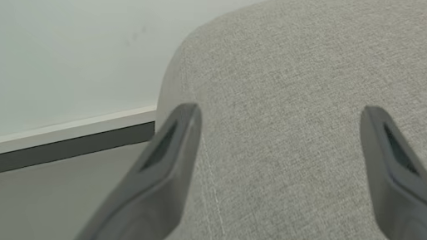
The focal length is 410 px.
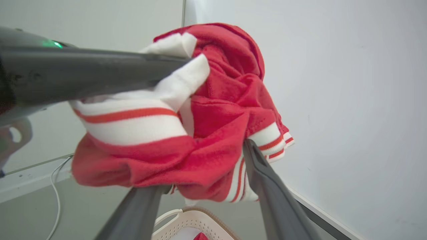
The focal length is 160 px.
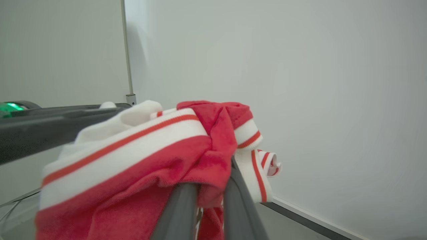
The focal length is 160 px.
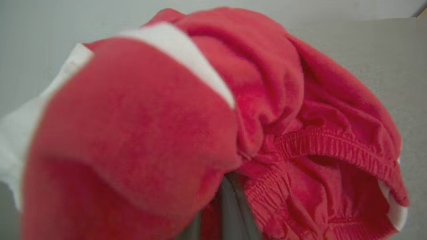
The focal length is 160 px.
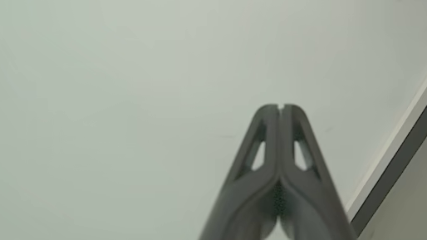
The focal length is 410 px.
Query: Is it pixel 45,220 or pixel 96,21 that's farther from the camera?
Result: Pixel 45,220 is further.
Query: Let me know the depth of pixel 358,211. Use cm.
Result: Approximately 85.7 cm.
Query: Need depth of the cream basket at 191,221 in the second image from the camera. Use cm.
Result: About 41.8 cm from the camera.
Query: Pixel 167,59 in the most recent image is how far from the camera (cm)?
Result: About 69.7 cm.
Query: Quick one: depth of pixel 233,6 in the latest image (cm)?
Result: Roughly 64.2 cm from the viewpoint.
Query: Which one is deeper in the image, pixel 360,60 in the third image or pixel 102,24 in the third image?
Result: Pixel 102,24 in the third image.
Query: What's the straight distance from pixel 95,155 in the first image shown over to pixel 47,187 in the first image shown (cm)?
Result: Around 8.8 cm.
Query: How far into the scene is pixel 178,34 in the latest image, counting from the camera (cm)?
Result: About 67.2 cm.
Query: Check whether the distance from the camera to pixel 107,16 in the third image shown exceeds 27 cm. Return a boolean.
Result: true
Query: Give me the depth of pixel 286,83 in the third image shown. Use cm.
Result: Estimated at 53.5 cm.
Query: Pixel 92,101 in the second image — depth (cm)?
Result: 7.0 cm, roughly.
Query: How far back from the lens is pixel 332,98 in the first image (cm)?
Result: Around 23.8 cm.
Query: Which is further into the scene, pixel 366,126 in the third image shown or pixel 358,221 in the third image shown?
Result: Pixel 358,221 in the third image shown is the more distant one.
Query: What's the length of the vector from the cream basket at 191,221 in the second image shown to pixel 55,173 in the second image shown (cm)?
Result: Around 52.5 cm.
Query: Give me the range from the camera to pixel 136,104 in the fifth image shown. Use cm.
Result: Its depth is about 74.6 cm.
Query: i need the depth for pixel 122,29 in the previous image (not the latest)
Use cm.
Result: Approximately 37.4 cm.
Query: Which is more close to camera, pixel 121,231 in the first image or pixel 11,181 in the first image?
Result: Pixel 121,231 in the first image.
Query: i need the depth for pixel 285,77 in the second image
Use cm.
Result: It's about 59.6 cm away.
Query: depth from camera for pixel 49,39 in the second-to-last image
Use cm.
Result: That's 34.5 cm.
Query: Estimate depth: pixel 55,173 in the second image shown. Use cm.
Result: Close to 55.5 cm.
